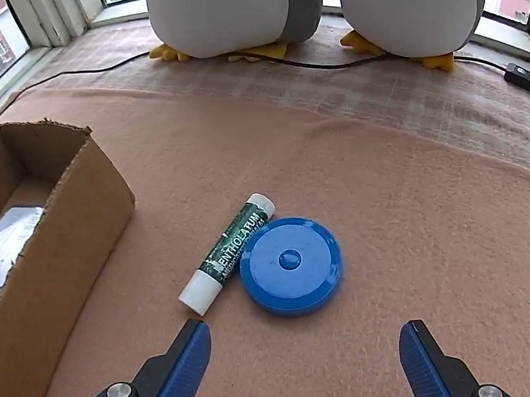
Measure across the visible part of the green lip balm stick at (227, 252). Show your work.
Real span ≈ 7.1 cm
Opposite edges: (188, 309), (266, 197)
Span in pixels = √((266 − 188)² + (309 − 197)²) = 136 px
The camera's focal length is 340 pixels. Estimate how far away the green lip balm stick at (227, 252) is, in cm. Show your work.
Depth = focal length × real span / span in pixels = 340 × 7.1 / 136 = 17.8 cm
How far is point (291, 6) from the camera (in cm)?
24.0
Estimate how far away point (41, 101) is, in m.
0.319
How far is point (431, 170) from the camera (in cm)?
20.0
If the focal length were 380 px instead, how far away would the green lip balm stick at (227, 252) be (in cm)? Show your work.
Depth = focal length × real span / span in pixels = 380 × 7.1 / 136 = 19.8 cm
